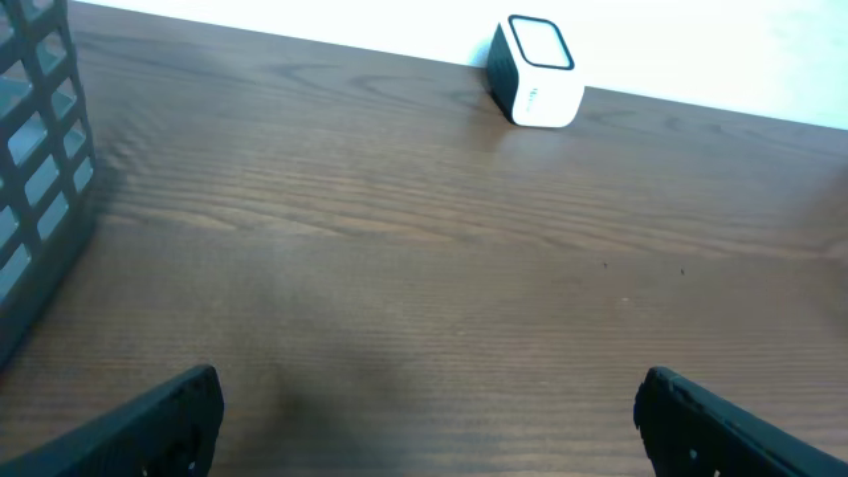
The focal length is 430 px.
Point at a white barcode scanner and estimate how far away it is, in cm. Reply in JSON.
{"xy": [534, 78], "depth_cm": 46.4}
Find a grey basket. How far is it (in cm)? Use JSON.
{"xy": [45, 130], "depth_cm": 19.4}
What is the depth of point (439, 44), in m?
0.578
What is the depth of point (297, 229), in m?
0.314
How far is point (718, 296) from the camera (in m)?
0.366
